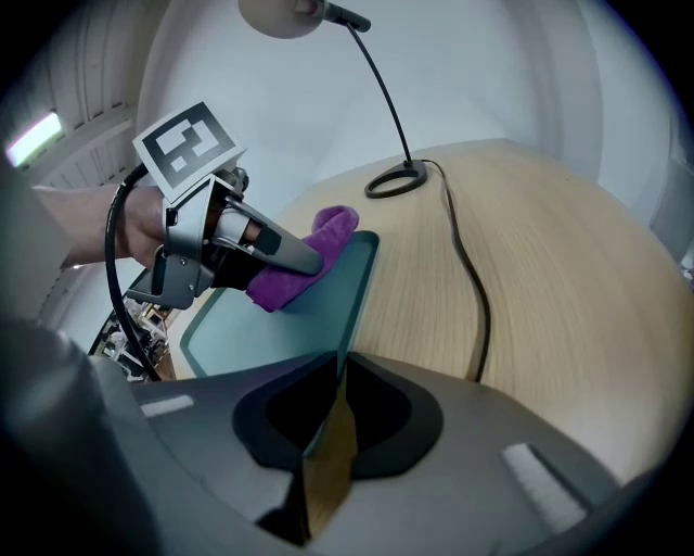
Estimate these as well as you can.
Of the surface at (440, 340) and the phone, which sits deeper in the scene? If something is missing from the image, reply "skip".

skip

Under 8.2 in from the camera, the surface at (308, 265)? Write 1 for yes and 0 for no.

1

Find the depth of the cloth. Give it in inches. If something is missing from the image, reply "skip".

Estimated at 6.9 in.

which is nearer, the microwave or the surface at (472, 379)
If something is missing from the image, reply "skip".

skip

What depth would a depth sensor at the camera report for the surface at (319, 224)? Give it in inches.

The depth is 7.6 in.

